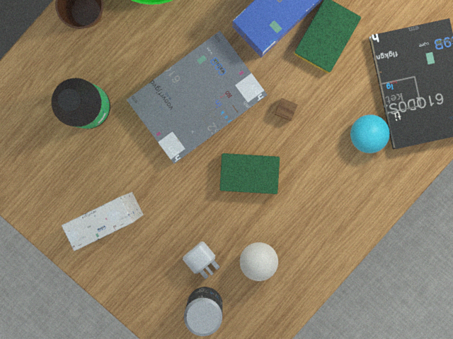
Depth reading at the charger near (200, 259)? (Unit: m) Answer in a sentence. Answer: I'd say 1.60 m.
What's the distance to the sponge near (327, 35) from the camera position? (Unit: m) Tell me briefly. Answer: Roughly 1.60 m.
What's the camera's distance to the box near (102, 221)? (Unit: m) Tell me briefly. Answer: Approximately 1.44 m.
